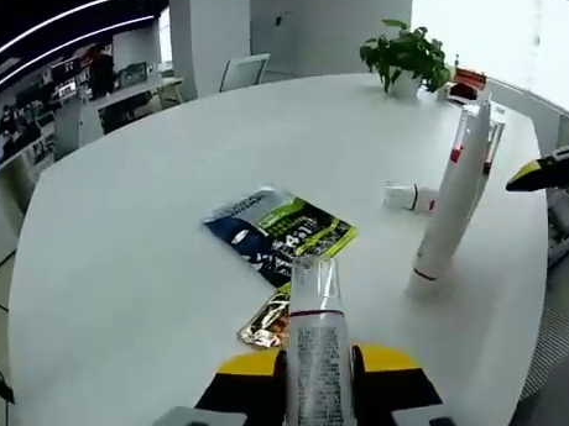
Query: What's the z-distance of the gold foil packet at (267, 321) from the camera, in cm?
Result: about 21.1 centimeters
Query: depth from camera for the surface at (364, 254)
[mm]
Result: about 266 millimeters
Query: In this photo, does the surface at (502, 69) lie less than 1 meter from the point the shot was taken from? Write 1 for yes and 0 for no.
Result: 0
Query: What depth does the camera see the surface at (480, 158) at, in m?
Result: about 0.122 meters
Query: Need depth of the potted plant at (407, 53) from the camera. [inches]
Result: about 30.1 inches
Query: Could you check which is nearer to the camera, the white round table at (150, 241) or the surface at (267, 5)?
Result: the white round table at (150, 241)
